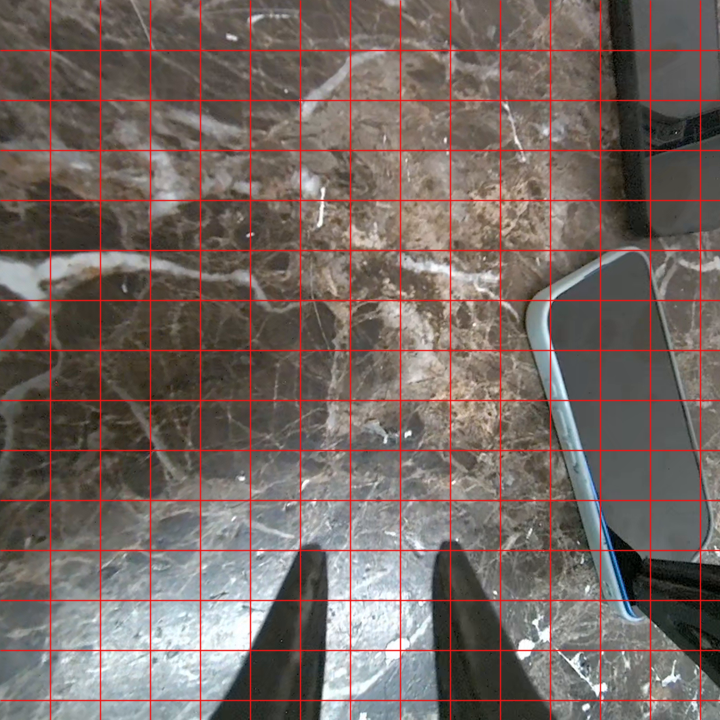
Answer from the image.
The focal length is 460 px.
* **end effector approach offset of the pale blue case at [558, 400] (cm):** 8.9
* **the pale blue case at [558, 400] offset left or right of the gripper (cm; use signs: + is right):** 7.6
